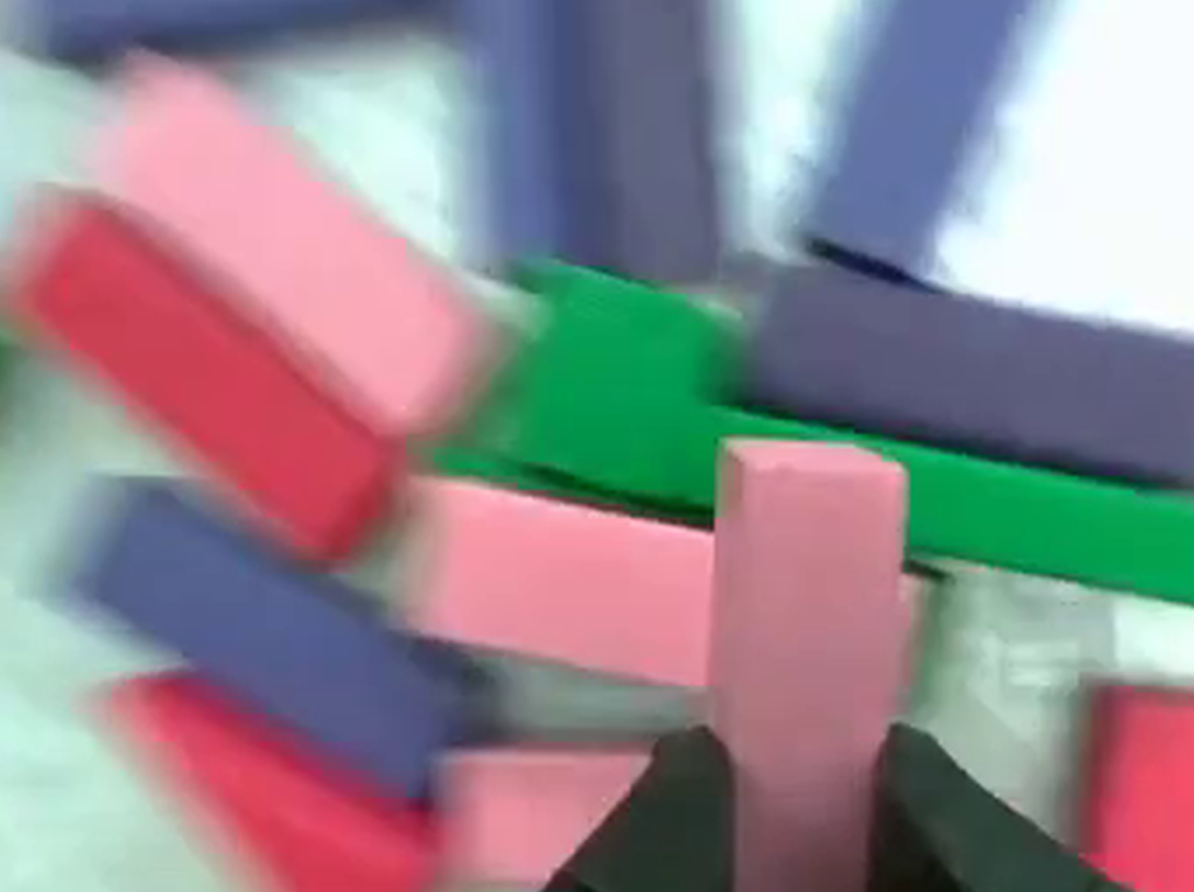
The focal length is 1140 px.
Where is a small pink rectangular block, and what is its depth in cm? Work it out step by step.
Pixel: (558, 582)
Endpoints: (546, 657), (577, 510)
Apparent size = sqrt((577 - 546)^2 + (657 - 510)^2) = 150 px
Actual size: about 2.3 cm
Depth = focal length * actual size / apparent size = 1140 * 2.3 / 150 = 17.5 cm
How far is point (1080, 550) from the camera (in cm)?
16.8
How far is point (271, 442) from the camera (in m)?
0.191
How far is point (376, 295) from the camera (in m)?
0.187
